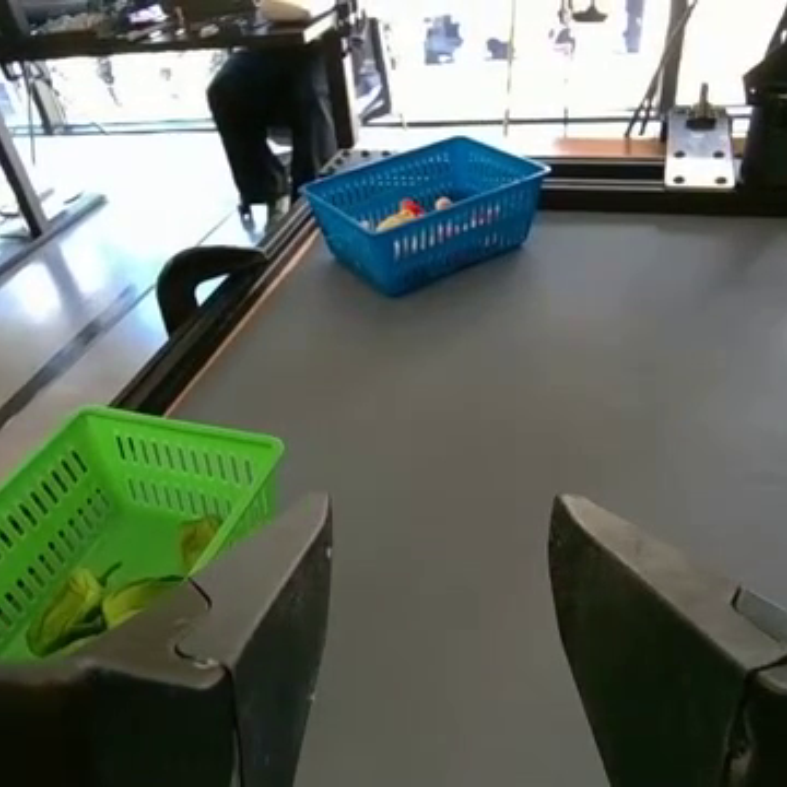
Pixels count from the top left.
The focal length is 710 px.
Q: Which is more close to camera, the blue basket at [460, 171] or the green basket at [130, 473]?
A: green basket
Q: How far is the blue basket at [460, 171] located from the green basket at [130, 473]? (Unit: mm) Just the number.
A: 380
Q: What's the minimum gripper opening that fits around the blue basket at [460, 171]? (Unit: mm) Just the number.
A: 162
